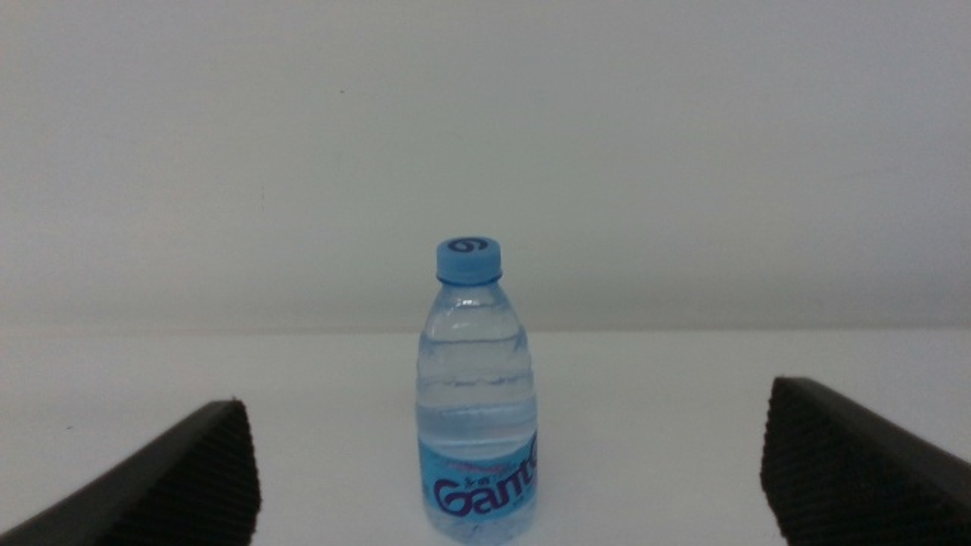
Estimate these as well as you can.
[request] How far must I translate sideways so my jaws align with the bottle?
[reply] left 11 millimetres
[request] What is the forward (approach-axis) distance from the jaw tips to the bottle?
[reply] 192 millimetres
